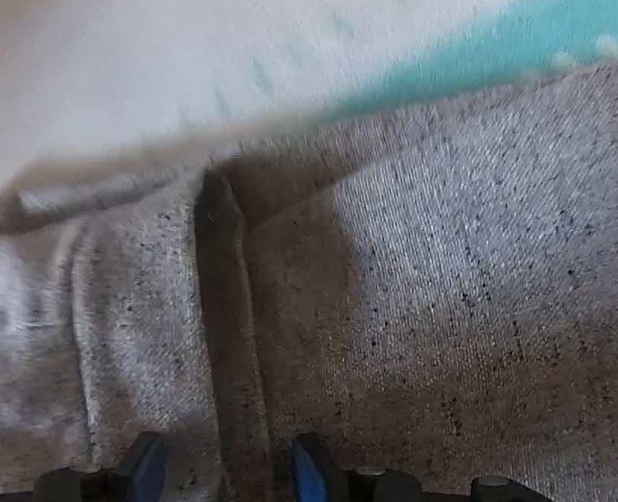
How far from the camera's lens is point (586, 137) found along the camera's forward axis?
0.595 feet

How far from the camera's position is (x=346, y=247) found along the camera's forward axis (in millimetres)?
201

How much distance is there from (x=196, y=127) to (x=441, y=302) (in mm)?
147

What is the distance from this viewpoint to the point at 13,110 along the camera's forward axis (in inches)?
13.63

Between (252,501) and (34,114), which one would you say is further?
(34,114)

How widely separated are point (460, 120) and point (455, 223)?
4.2 centimetres

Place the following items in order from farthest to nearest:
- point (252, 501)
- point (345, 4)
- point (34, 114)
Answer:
point (34, 114), point (345, 4), point (252, 501)

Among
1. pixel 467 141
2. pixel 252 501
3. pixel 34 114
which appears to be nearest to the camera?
pixel 252 501

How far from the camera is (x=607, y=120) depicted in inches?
7.10

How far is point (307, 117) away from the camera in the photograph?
0.776 feet

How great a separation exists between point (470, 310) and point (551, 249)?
0.035 meters

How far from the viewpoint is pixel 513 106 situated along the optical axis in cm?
19.5

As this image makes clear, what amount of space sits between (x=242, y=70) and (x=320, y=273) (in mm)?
120

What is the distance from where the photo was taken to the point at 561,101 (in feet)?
0.622

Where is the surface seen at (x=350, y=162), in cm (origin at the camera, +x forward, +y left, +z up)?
(21.4, -1.6, 3.4)

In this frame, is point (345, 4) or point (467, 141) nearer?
point (467, 141)

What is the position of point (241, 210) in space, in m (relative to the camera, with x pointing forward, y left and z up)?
(0.201, 0.024, 0.015)

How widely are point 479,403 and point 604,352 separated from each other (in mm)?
44

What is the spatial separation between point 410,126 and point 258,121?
7.3 centimetres

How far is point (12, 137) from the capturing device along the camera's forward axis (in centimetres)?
33.3

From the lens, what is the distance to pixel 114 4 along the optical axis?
0.338 meters

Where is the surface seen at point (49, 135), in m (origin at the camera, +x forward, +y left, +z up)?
(0.313, 0.156, 0.075)

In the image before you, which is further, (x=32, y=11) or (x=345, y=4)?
(x=32, y=11)
